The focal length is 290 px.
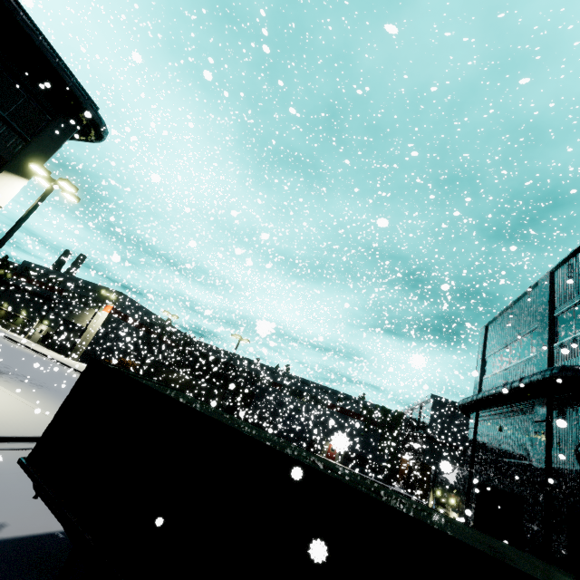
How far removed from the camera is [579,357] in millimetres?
11484

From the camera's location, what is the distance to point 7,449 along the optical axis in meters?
9.16

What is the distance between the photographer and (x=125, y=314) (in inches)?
1786

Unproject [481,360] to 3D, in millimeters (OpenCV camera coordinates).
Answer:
(13797, 5056, 20875)

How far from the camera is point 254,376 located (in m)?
50.6

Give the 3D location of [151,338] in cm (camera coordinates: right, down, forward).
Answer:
(-2465, 865, 5172)

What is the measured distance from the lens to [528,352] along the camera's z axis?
15555 mm

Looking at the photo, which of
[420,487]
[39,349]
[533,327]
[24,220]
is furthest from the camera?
[420,487]

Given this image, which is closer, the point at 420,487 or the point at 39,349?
the point at 39,349

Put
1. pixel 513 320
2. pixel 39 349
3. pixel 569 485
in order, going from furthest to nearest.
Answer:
pixel 39 349
pixel 513 320
pixel 569 485

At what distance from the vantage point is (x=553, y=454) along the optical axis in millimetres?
11523

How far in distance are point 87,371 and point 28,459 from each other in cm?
186

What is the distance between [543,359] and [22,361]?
37050mm

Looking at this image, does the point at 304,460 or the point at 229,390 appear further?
the point at 229,390

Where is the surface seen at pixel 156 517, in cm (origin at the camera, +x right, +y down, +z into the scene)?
(-191, 325, 414)

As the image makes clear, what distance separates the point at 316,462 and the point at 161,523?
2.21m

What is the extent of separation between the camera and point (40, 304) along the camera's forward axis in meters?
45.6

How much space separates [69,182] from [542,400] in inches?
951

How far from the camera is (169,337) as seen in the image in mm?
56250

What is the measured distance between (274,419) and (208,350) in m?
19.7

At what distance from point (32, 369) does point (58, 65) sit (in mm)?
22074

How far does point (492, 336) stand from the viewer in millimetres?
20578

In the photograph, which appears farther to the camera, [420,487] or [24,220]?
[420,487]
